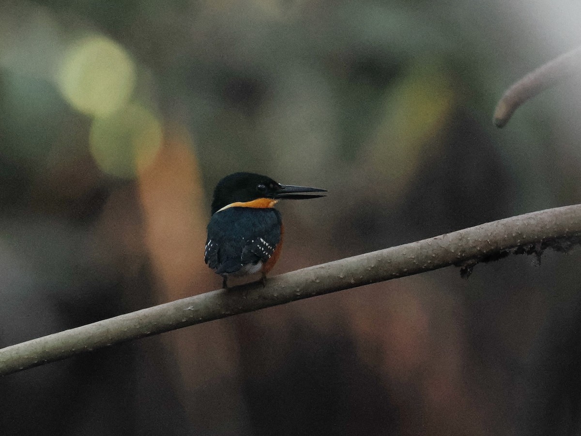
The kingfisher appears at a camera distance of 0.538 meters.
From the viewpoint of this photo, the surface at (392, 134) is 0.661 meters away.
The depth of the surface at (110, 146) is 0.659 meters.
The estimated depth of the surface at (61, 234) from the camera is 0.653 meters.
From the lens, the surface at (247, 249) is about 0.519 meters away.
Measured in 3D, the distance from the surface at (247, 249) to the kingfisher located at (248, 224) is 0.023 meters.
